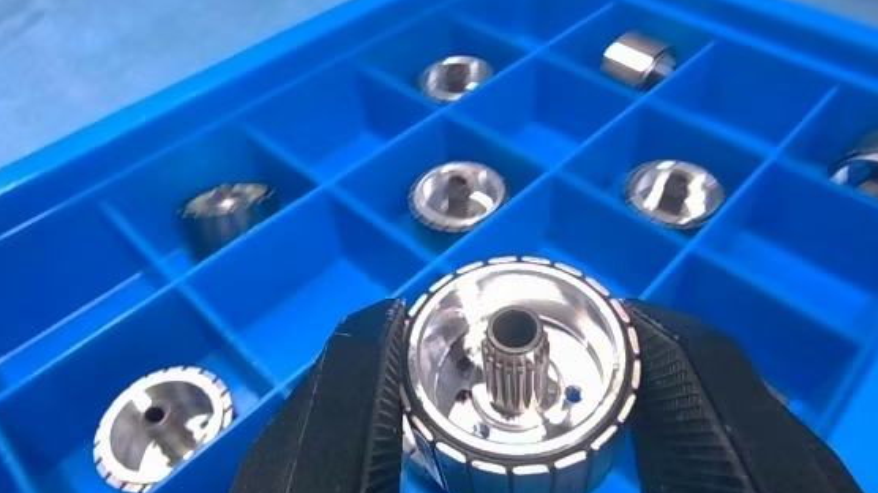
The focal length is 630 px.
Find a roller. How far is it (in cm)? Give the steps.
Location: (515, 381)
Edge pixels: (408, 377), (633, 396)
Span in pixels = √((633 − 408)² + (396 − 377)²) = 226 px
True span ≈ 3.1 cm
Depth = focal length × true span / span in pixels = 630 × 3.1 / 226 = 8.6 cm
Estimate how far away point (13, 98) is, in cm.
33.9
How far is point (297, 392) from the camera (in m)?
0.074
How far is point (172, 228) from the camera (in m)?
0.225
